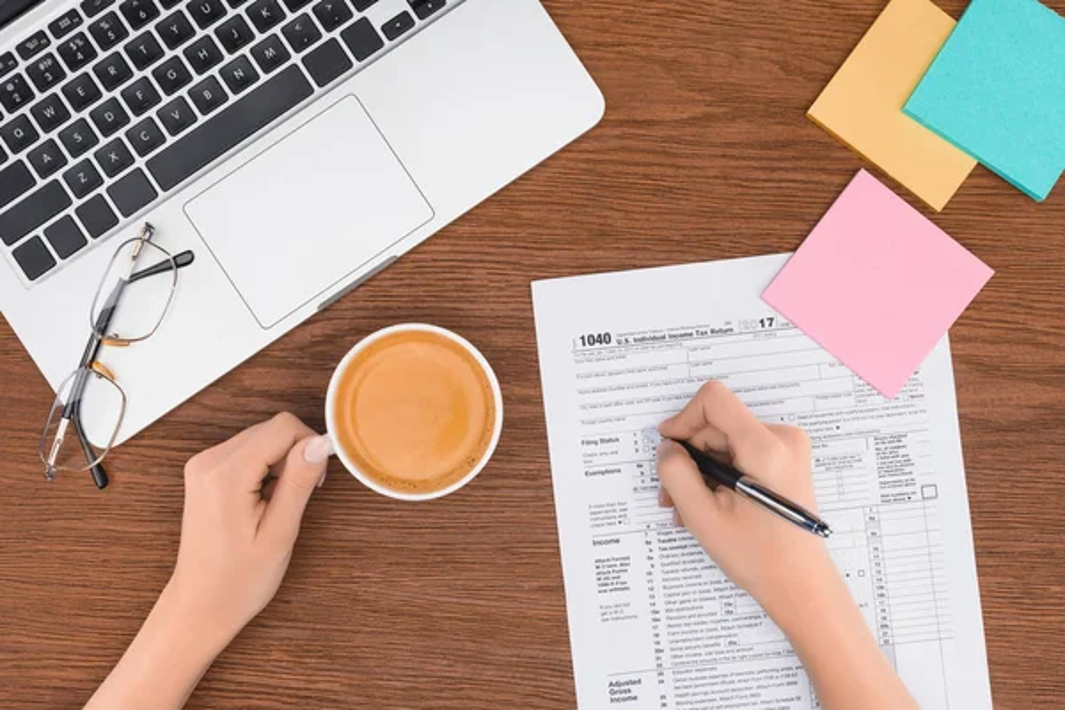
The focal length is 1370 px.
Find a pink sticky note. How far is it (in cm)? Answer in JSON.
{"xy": [877, 284], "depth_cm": 70.2}
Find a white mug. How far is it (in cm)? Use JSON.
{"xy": [334, 425], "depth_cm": 64.4}
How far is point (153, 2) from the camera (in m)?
0.665
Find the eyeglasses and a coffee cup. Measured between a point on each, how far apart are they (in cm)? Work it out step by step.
Eyeglasses: pixel (118, 329), depth ≈ 68.3 cm
Coffee cup: pixel (414, 412), depth ≈ 65.7 cm
Gap across the image ≈ 15.6 cm
Depth gap = 68.3 - 65.7 = 2.6 cm
Total distance = √(gap across the image² + depth gap²) = √(15.6² + 2.6²) = 15.8 cm
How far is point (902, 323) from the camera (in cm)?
70.2
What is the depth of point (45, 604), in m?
0.702
